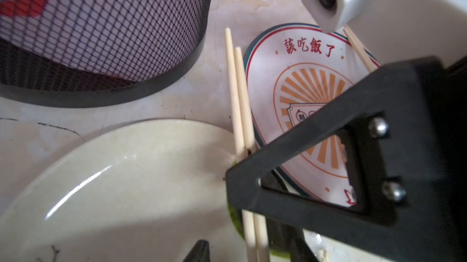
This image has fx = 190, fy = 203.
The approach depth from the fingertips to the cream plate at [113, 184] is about 2.7 centimeters.
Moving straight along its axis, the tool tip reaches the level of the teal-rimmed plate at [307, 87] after 14.0 centimeters.
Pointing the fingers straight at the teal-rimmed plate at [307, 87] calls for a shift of 6.1 centimeters right and 4.2 centimeters up.
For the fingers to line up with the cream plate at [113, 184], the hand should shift 7.9 centimeters left.
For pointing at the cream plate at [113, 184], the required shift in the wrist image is up.
